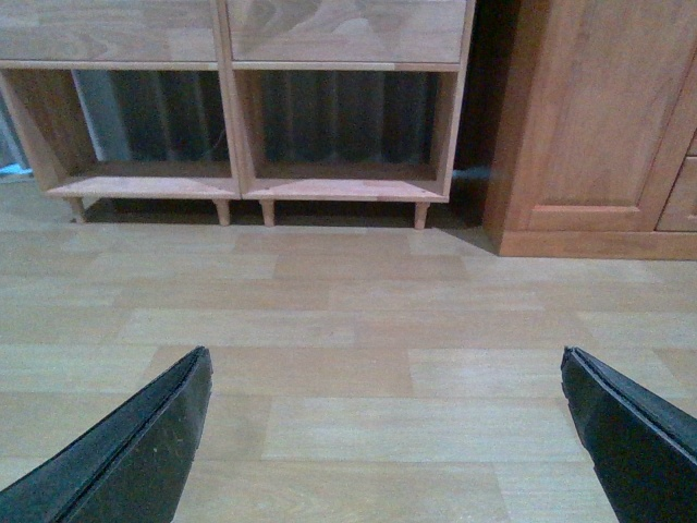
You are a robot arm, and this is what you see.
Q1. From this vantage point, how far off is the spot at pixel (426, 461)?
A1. The spot at pixel (426, 461) sits about 25.9 inches away.

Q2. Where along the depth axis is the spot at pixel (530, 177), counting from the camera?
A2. 42.3 inches from the camera.

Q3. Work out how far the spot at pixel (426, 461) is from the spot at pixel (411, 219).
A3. Estimated: 35.1 inches.

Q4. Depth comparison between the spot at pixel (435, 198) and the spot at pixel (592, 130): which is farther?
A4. The spot at pixel (435, 198), by depth.

